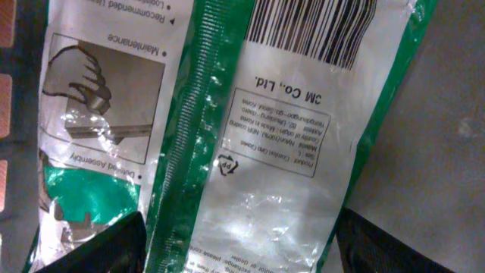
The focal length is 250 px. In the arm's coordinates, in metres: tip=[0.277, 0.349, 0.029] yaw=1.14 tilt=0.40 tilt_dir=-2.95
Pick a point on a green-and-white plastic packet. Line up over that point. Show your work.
Green-and-white plastic packet: pixel (329, 48)
Where the gripper would land: (240, 223)
Gap right in the image: about 0.030 m
Gap up in the image: about 0.064 m
Image right, in the arm's axes = (cos(yaw), sin(yaw)) = (cos(1.14), sin(1.14)) = (0.418, 0.909)
Image up, in the arm's axes = (-sin(yaw), cos(yaw)) = (-0.909, 0.418)
Move = gap right * image right + gap up * image up = 0.030 * (0.418, 0.909) + 0.064 * (-0.909, 0.418) = (-0.046, 0.054) m
New position = tip + move = (0.277, 0.349) + (-0.046, 0.054) = (0.231, 0.403) m
Distance to move = sqrt((-0.046)^2 + 0.054^2) = 0.071 m
Lined up before moving (within 0.02 m)? 0.071 >= 0.02, so no
